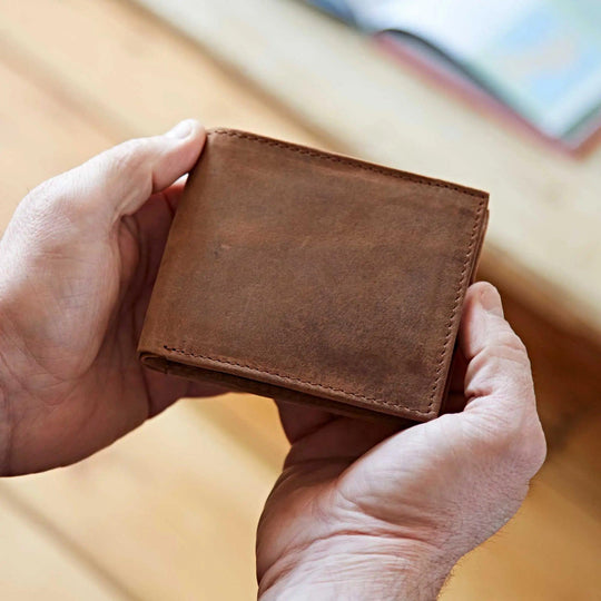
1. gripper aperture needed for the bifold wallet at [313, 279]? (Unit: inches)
4.4
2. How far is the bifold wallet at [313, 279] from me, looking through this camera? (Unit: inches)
21.1
